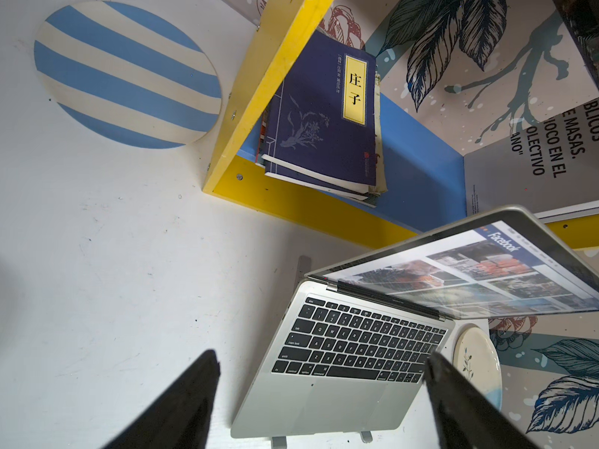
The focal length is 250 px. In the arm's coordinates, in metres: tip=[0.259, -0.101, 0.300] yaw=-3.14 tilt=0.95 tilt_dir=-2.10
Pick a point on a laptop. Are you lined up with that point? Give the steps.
Laptop: pixel (372, 312)
Where the gripper would land if lowered vertically: (193, 322)
Error right in the image ≈ 0.196 m
Error up in the image ≈ 0.011 m
Image right, in the arm's axes = (cos(yaw), sin(yaw)) = (cos(-3.14), sin(-3.14)) = (-1.000, -0.002)
Image up, in the arm's axes = (-sin(yaw), cos(yaw)) = (0.002, -1.000)
Move = error right * image right + error up * image up = 0.196 * (-1.000, -0.002) + 0.011 * (0.002, -1.000) = (-0.196, -0.011) m
New position = tip + move = (0.259, -0.101) + (-0.196, -0.011) = (0.063, -0.112) m
Distance to move = sqrt((-0.196)^2 + (-0.011)^2) = 0.196 m
Lined up (within 0.02 m)? 0.196 >= 0.02, so no
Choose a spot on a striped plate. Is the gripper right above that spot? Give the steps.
Striped plate: pixel (130, 77)
Where the gripper would land if lowered vertically: (193, 322)
Error right in the image ≈ -0.122 m
Error up in the image ≈ 0.296 m
Image right, in the arm's axes = (cos(yaw), sin(yaw)) = (cos(-3.14), sin(-3.14)) = (-1.000, -0.002)
Image up, in the arm's axes = (-sin(yaw), cos(yaw)) = (0.002, -1.000)
Move = error right * image right + error up * image up = -0.122 * (-1.000, -0.002) + 0.296 * (0.002, -1.000) = (0.123, -0.296) m
New position = tip + move = (0.259, -0.101) + (0.123, -0.296) = (0.382, -0.397) m
Distance to move = sqrt(0.123^2 + (-0.296)^2) = 0.321 m
Lined up (within 0.02 m)? 0.321 >= 0.02, so no
